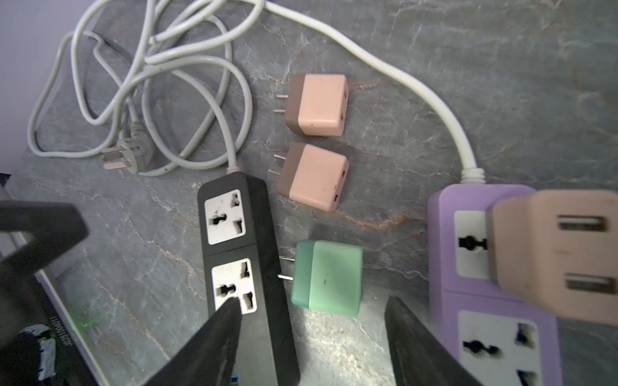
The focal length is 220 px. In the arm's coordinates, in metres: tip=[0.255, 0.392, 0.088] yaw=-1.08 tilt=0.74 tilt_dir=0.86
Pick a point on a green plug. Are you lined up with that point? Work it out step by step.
Green plug: pixel (327, 261)
Spot straight below the gripper: (333, 285)
Error right in the image ≈ -0.003 m
Error up in the image ≈ 0.013 m
Image right, in the arm's axes = (cos(yaw), sin(yaw)) = (cos(-1.08), sin(-1.08)) = (0.471, -0.882)
Image up, in the arm's axes = (-sin(yaw), cos(yaw)) = (0.882, 0.471)
Move = error right × image right + error up × image up = -0.003 × (0.471, -0.882) + 0.013 × (0.882, 0.471) = (0.010, 0.009) m
Target = tip + move = (0.255, 0.392) + (0.010, 0.009) = (0.265, 0.401) m
Distance to move = √(0.010² + 0.009²) = 0.013 m
Lined up (within 0.02 m)? 0.013 < 0.02, so yes
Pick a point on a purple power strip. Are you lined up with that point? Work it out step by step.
Purple power strip: pixel (458, 294)
Spot straight below the gripper: (333, 285)
Error right in the image ≈ 0.069 m
Error up in the image ≈ -0.001 m
Image right, in the arm's axes = (cos(yaw), sin(yaw)) = (cos(-1.08), sin(-1.08)) = (0.471, -0.882)
Image up, in the arm's axes = (-sin(yaw), cos(yaw)) = (0.882, 0.471)
Move = error right × image right + error up × image up = 0.069 × (0.471, -0.882) + (-0.001) × (0.882, 0.471) = (0.032, -0.061) m
Target = tip + move = (0.255, 0.392) + (0.032, -0.061) = (0.287, 0.331) m
Distance to move = √(0.032² + (-0.061)²) = 0.069 m
Lined up (within 0.02 m)? 0.069 ≥ 0.02, so no
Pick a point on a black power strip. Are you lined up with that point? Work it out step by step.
Black power strip: pixel (237, 223)
Spot straight below the gripper: (333, 285)
Error right in the image ≈ -0.075 m
Error up in the image ≈ 0.039 m
Image right, in the arm's axes = (cos(yaw), sin(yaw)) = (cos(-1.08), sin(-1.08)) = (0.471, -0.882)
Image up, in the arm's axes = (-sin(yaw), cos(yaw)) = (0.882, 0.471)
Move = error right × image right + error up × image up = -0.075 × (0.471, -0.882) + 0.039 × (0.882, 0.471) = (-0.001, 0.085) m
Target = tip + move = (0.255, 0.392) + (-0.001, 0.085) = (0.254, 0.477) m
Distance to move = √((-0.001)² + 0.085²) = 0.085 m
Lined up (within 0.02 m)? 0.085 ≥ 0.02, so no
